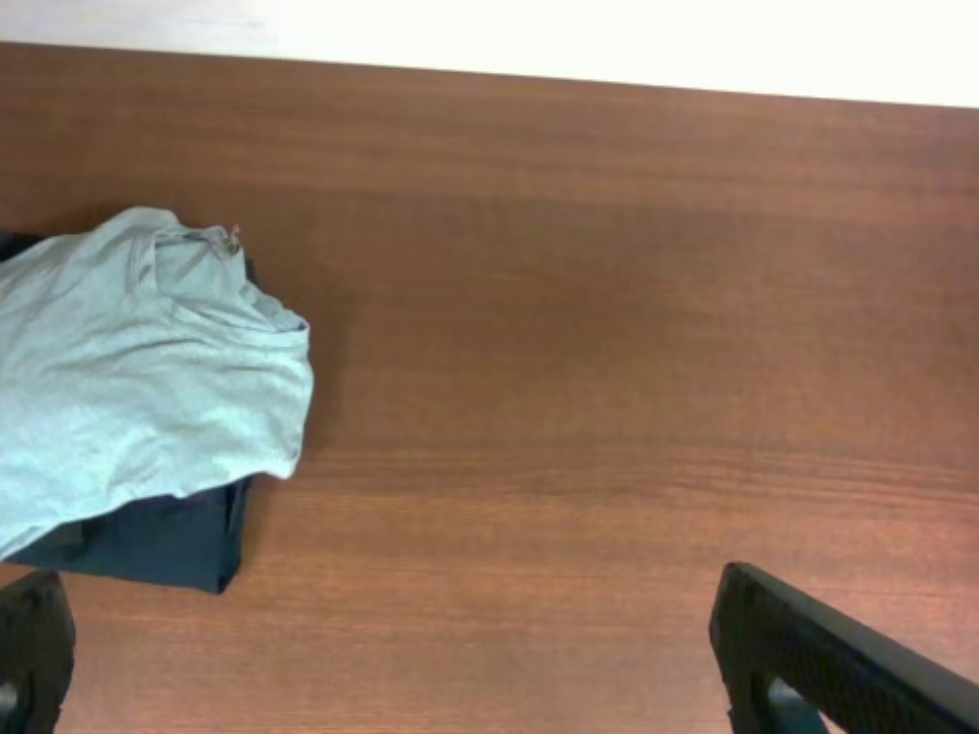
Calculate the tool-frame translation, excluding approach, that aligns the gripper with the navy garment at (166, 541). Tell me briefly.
You'd move 0.157 m to the left and 0.229 m down.

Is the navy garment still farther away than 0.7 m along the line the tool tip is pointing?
no

